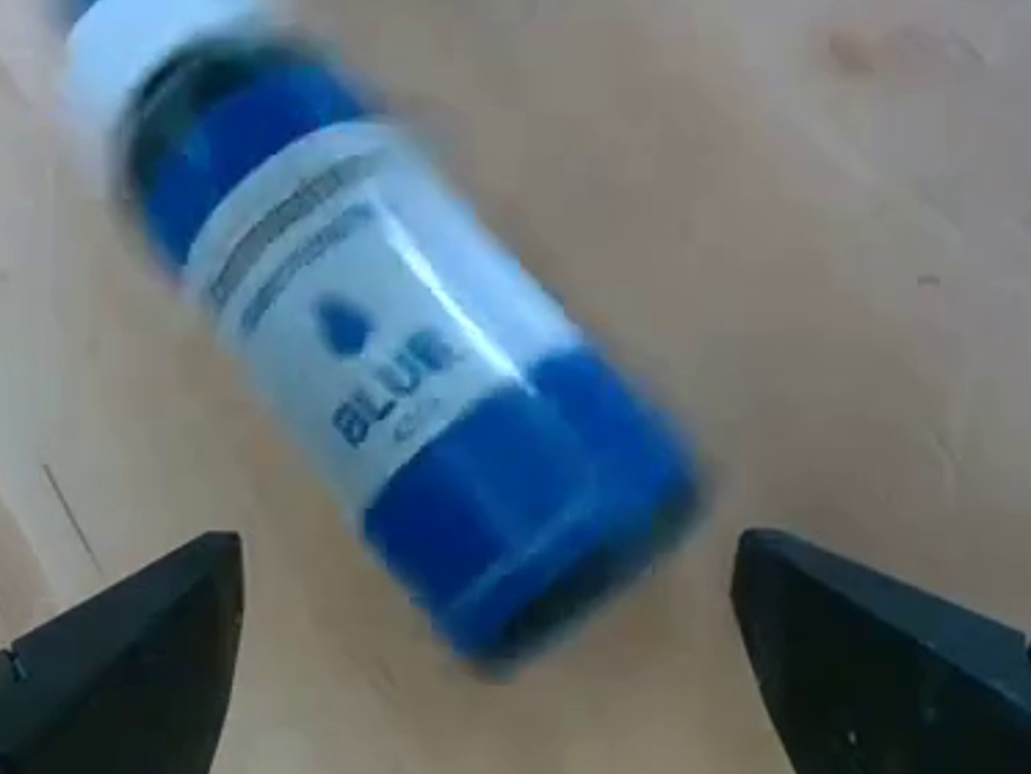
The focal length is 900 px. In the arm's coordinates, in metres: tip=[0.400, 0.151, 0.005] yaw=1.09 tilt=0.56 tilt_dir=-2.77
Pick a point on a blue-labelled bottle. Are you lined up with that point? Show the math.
Blue-labelled bottle: pixel (482, 440)
Going straight down, the gripper lands at: (515, 585)
Error right in the image ≈ 0.005 m (measured in the arm's xy plane; from this camera angle, the point appears left of the landing spot)
Error up in the image ≈ 0.017 m
Image right, in the arm's axes = (cos(yaw), sin(yaw)) = (cos(1.09), sin(1.09)) = (0.462, 0.887)
Image up, in the arm's axes = (-sin(yaw), cos(yaw)) = (-0.887, 0.462)
Move = error right × image right + error up × image up = 0.005 × (0.462, 0.887) + 0.017 × (-0.887, 0.462) = (-0.013, 0.012) m
Target = tip + move = (0.400, 0.151) + (-0.013, 0.012) = (0.387, 0.163) m
Length of the move = √((-0.013)² + 0.012²) = 0.018 m
Lined up (within 0.02 m)? 0.018 < 0.02, so yes
